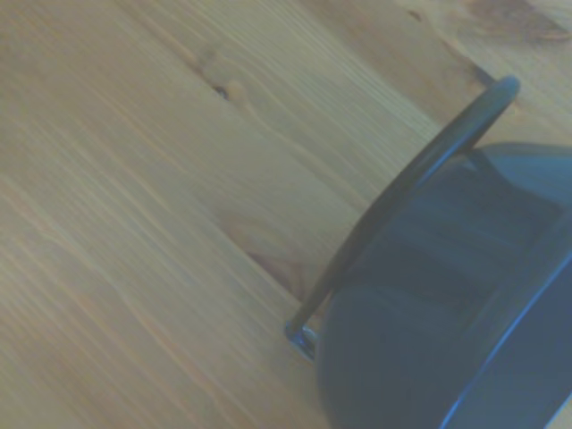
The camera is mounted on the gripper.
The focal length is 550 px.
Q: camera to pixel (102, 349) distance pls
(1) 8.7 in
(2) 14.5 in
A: 1
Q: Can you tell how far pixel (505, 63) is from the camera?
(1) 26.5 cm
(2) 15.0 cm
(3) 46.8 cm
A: 1
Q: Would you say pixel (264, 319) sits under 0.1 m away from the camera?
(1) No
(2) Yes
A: 1
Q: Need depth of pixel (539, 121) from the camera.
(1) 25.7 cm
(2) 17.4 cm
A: 1
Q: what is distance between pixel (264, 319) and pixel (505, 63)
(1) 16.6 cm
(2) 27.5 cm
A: 1
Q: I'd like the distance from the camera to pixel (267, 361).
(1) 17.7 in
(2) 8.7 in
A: 2
